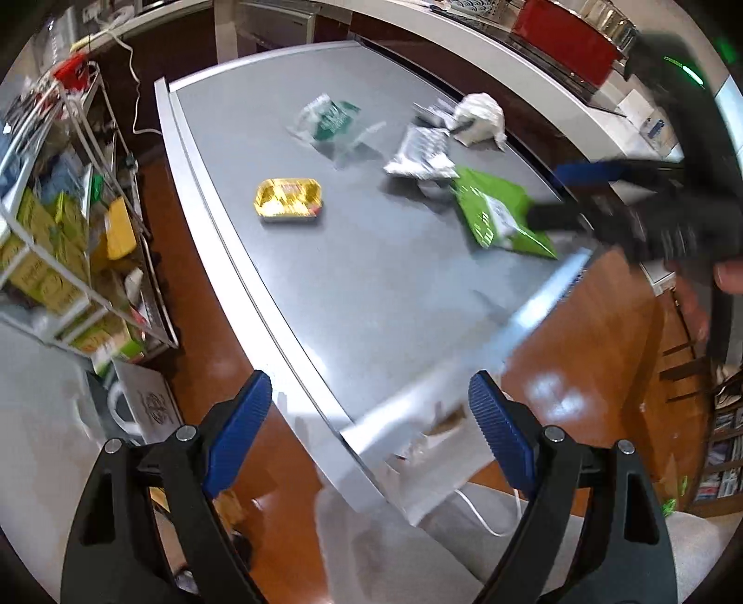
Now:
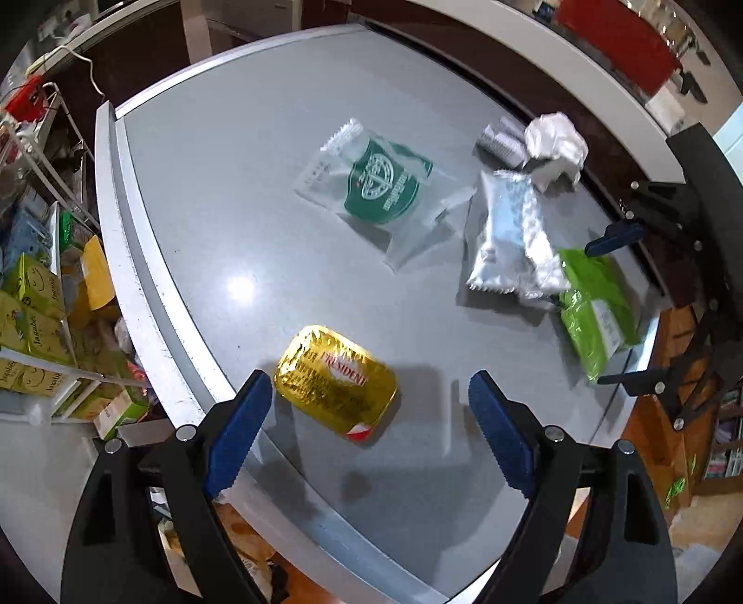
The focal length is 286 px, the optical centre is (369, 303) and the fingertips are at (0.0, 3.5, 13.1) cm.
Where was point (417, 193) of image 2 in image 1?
[351, 123]
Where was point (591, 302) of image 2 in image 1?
[485, 197]
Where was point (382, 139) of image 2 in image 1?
[336, 100]
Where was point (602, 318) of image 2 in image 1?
[494, 207]
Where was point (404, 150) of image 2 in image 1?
[346, 104]
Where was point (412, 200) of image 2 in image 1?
[347, 127]
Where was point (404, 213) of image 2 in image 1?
[342, 133]
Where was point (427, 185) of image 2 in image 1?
[356, 119]
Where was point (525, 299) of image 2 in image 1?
[421, 181]
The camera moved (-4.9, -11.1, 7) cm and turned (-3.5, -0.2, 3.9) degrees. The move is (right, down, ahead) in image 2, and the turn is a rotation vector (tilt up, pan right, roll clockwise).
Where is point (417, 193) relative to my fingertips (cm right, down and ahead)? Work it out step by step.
Match in image 1: (351, 123)
Lens distortion: too large to triangulate
Depth by eye ≈ 12.8 cm
Right of the camera ≈ 2.3 cm
Down from the camera ≈ -5.2 cm
Offset = (right, down, depth) − fingertips = (2.3, -5.2, 12.8) − (0.0, 3.5, 13.1) = (2.3, -8.7, -0.3) cm
If I closed now, would that point be between the fingertips? no
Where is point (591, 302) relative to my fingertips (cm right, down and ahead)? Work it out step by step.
Match in image 1: (485, 197)
Lens distortion: too large to triangulate
Depth by eye ≈ 13.5 cm
Right of the camera ≈ 13.5 cm
Down from the camera ≈ 0.0 cm
Offset = (right, down, depth) − fingertips = (13.5, 0.0, 13.5) − (0.0, 3.5, 13.1) = (13.5, -3.5, 0.4) cm
If I closed now, would that point be between the fingertips? no
